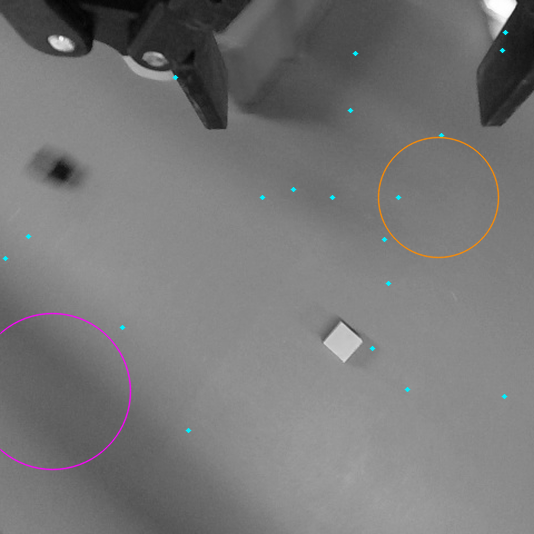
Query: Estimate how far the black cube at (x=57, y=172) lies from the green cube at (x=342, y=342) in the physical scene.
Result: 47.4 cm
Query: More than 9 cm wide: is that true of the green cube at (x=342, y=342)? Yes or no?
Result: no
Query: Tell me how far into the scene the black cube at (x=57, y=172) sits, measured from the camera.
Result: 61.8 cm
